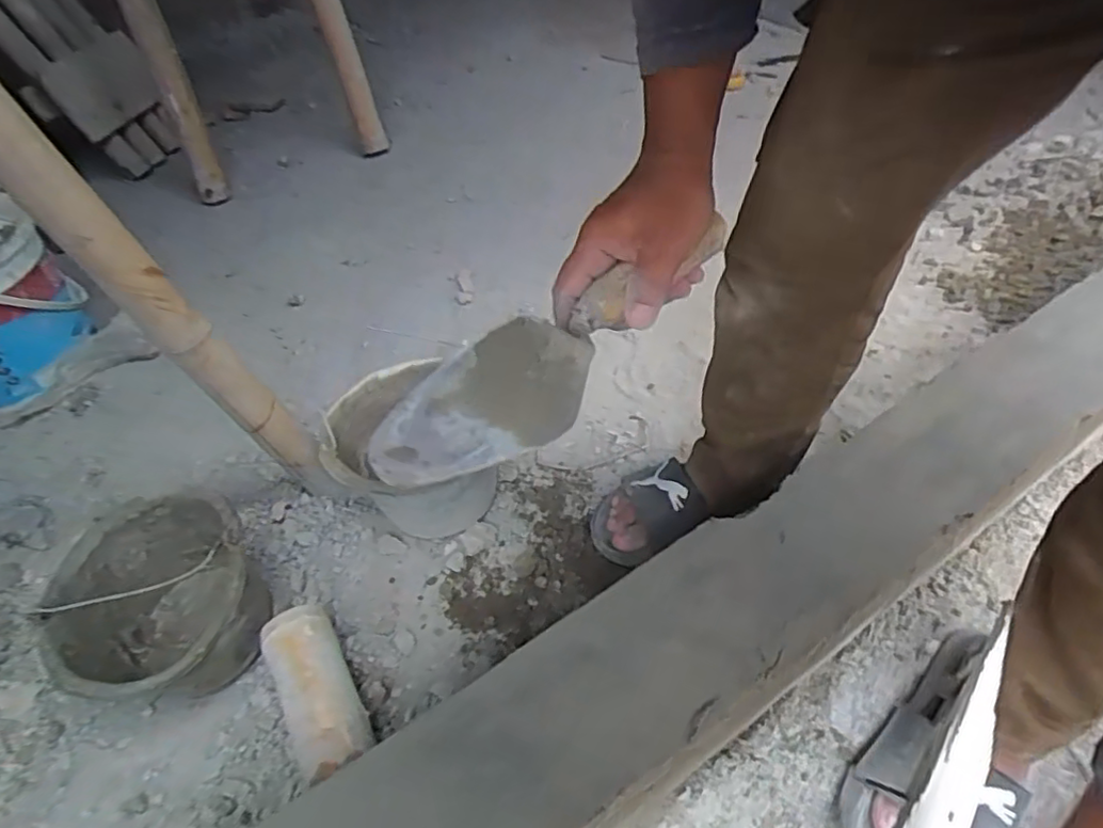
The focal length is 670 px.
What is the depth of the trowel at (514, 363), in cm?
41.4
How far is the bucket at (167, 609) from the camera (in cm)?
75.9
